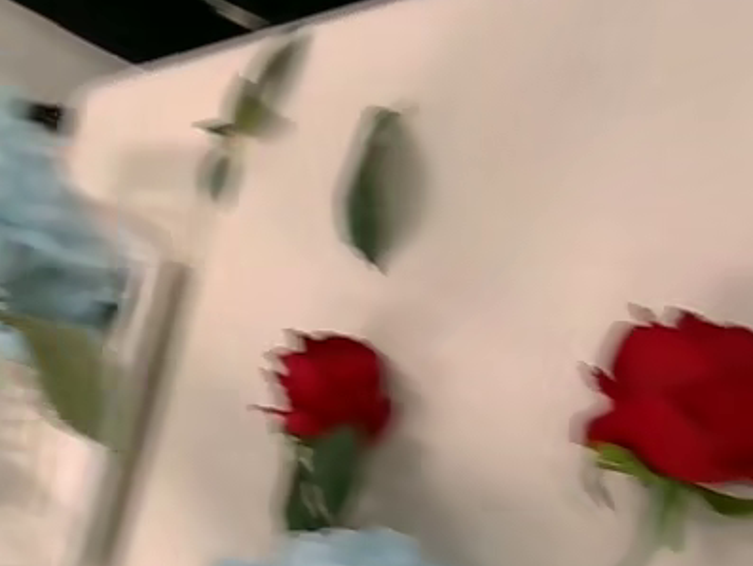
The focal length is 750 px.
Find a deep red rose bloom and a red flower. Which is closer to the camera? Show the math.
Deep red rose bloom: at (687, 399), depth ≈ 26.4 cm
Red flower: at (327, 382), depth ≈ 42.1 cm
Compare the depths: 26.4 < 42.1
Answer: deep red rose bloom
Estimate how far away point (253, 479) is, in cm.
54.9
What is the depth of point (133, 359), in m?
0.66
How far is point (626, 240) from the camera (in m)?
0.36
